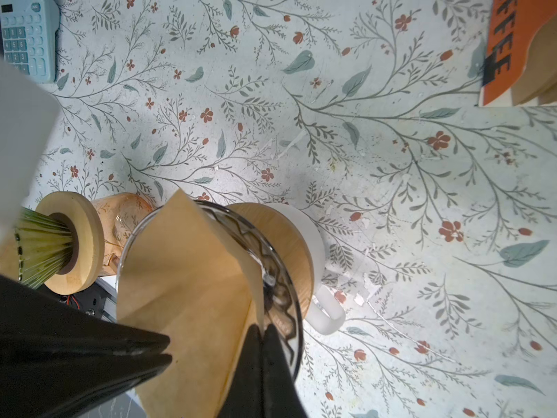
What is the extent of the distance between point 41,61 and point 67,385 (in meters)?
0.486

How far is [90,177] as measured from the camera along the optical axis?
34.5cm

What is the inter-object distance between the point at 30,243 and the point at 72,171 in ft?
0.781

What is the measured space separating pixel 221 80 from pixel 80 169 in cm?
27.0

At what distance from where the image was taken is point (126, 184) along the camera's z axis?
0.325 meters

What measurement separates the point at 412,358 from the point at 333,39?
301 millimetres

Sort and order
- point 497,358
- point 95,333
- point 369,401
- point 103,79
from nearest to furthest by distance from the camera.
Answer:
point 95,333, point 497,358, point 369,401, point 103,79

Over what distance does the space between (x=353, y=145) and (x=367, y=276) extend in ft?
0.403

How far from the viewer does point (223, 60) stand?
27.0 centimetres

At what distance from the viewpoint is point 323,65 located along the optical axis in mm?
239

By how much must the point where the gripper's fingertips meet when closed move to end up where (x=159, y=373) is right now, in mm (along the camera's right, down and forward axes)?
(-50, 25, 15)

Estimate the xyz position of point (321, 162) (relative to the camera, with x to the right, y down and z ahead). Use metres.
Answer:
(0.044, -0.045, 0.246)

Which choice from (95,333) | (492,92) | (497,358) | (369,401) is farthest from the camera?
(369,401)

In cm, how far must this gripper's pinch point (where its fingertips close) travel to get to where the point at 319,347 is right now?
19.4

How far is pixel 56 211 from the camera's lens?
22.5cm

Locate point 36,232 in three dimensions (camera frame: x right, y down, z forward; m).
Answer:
(-0.204, 0.019, 0.184)

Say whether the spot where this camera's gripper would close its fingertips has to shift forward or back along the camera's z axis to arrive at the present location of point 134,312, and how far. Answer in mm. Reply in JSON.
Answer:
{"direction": "forward", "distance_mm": 24}

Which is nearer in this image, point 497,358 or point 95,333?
point 95,333

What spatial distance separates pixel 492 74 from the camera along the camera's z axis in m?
0.192

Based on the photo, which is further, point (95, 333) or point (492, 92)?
point (492, 92)

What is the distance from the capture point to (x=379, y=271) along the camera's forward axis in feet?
0.779

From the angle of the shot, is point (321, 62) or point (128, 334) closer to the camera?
point (128, 334)

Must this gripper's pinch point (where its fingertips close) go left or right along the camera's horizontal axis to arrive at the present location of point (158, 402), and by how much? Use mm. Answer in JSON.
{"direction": "left", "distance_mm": 52}

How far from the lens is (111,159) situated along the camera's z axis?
33.0 centimetres

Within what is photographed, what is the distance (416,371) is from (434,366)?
17mm

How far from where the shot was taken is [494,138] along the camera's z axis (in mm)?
206

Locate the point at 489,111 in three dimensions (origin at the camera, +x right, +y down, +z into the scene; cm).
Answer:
(17.6, -7.7, 20.5)
